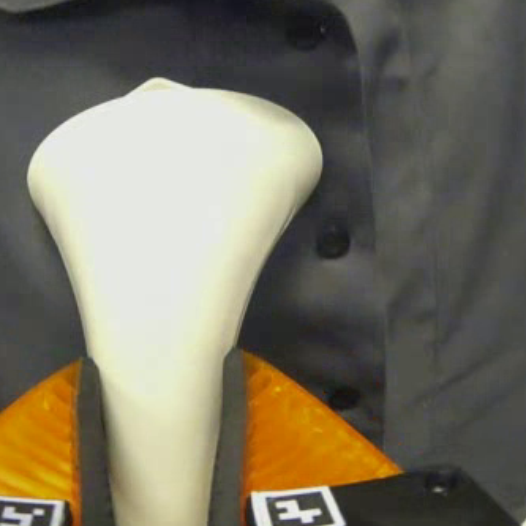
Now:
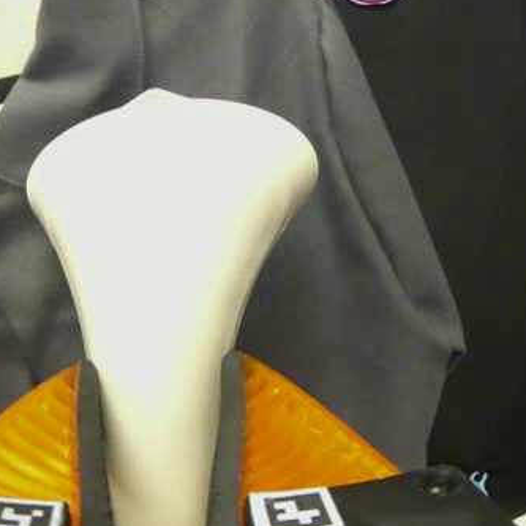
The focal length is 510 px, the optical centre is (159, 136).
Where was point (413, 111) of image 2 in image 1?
hidden
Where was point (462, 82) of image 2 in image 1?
hidden
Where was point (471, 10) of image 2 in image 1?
out of view
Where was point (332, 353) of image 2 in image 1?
out of view
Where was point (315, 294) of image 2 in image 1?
out of view
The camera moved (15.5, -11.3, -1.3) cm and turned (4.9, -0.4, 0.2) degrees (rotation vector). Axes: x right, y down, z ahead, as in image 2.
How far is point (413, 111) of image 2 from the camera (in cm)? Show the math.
In image 1: hidden, so can't triangulate
Depth ≈ 89.6 cm
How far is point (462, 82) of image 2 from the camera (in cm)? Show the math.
In image 1: hidden, so can't triangulate
Depth ≈ 90.6 cm
